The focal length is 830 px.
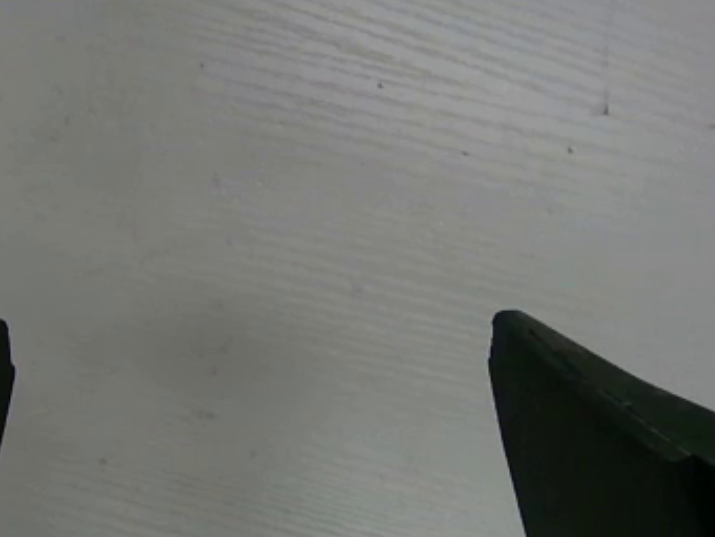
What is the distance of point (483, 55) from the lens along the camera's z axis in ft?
0.874

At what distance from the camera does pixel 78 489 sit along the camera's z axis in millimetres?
264

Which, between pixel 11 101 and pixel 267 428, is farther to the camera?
pixel 267 428

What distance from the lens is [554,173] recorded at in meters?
0.274

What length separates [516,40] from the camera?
267 mm

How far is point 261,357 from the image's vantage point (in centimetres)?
26.7

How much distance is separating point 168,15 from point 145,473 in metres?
0.146

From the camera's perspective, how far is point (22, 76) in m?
0.247

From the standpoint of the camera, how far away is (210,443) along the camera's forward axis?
10.57 inches

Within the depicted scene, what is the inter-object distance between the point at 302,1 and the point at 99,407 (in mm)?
145

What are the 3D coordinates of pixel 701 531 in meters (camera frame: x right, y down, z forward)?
(0.031, 0.024, 0.079)

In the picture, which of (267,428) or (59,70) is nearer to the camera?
(59,70)

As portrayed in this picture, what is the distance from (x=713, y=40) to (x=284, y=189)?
14.8 centimetres

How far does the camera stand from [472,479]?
0.924ft

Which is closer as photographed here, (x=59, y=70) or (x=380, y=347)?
(x=59, y=70)

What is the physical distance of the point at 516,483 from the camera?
0.138m

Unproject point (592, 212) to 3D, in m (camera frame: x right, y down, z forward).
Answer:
(0.076, -0.018, 0.277)

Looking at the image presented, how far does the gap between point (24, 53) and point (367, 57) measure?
0.354 feet

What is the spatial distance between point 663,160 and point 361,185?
9.9cm

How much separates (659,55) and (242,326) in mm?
161

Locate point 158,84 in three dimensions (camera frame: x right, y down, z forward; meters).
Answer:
(-0.063, -0.058, 0.253)
